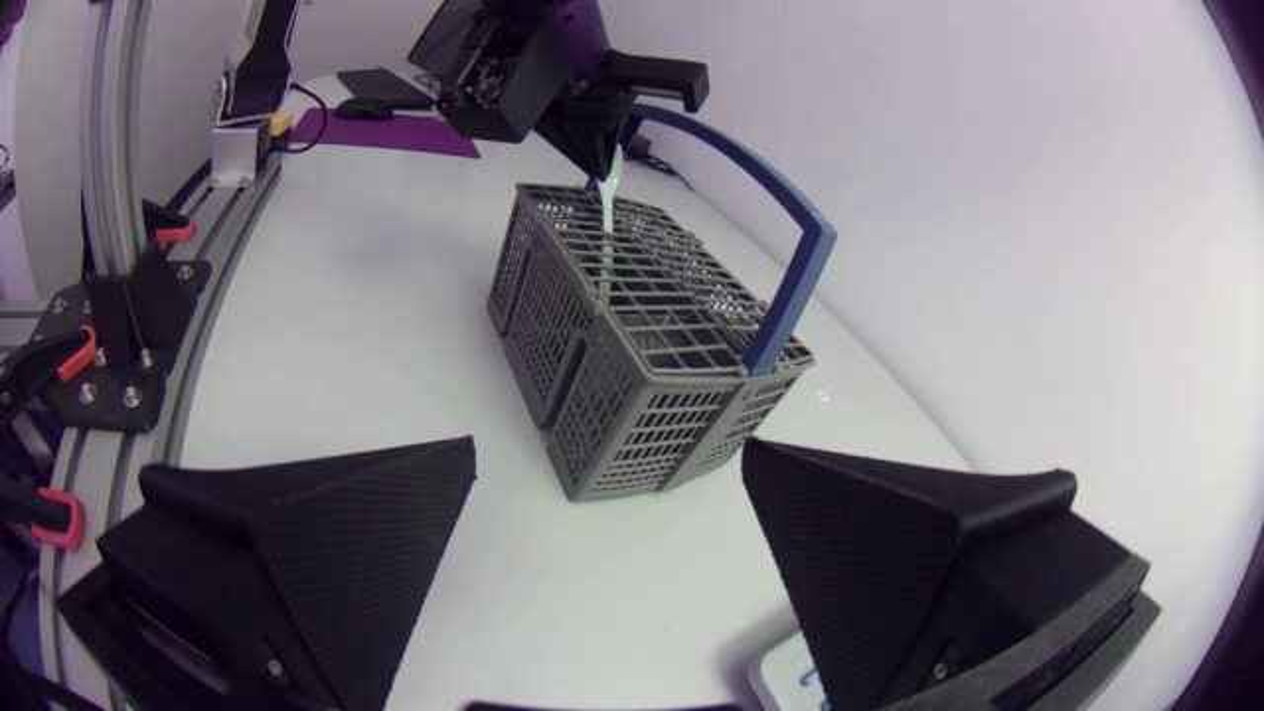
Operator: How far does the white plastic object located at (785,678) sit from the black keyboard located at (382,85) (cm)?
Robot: approximately 130.1 centimetres
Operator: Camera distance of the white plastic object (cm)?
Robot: approximately 20.2 centimetres
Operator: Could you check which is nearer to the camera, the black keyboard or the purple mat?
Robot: the purple mat
